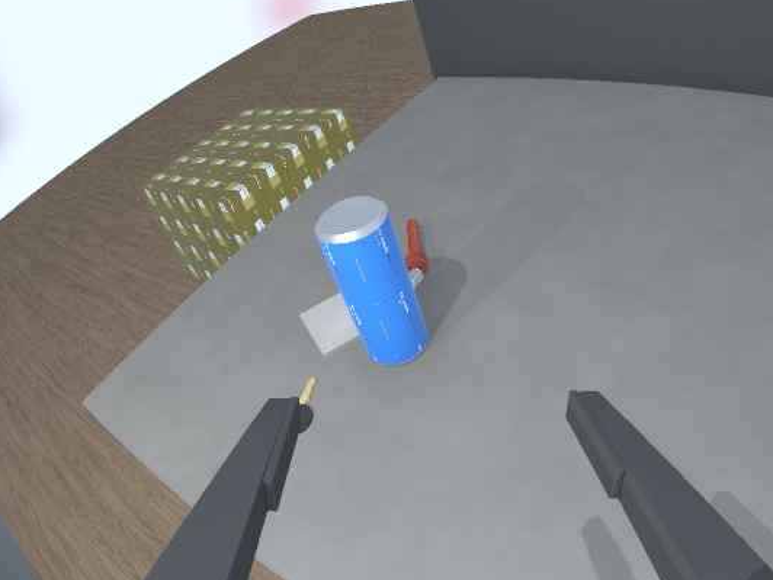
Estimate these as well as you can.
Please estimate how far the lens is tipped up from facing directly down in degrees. About 51 degrees.
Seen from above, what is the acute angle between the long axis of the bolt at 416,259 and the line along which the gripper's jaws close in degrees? About 89 degrees.
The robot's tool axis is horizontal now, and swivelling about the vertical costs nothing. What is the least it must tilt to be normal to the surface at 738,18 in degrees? About 0 degrees.
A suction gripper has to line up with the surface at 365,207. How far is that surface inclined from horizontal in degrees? About 0 degrees.
